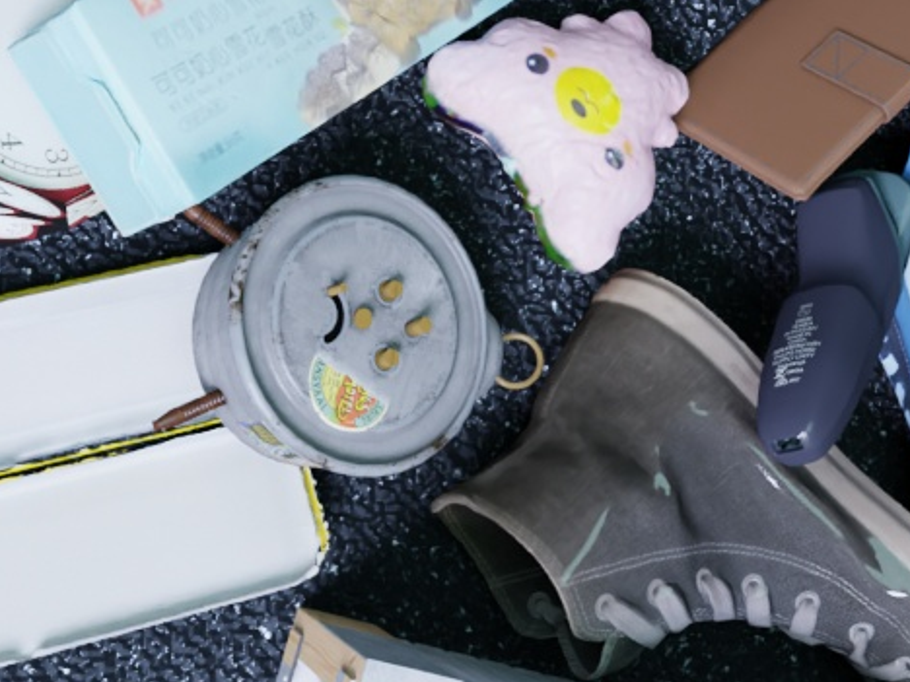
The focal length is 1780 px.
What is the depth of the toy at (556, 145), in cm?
68.7
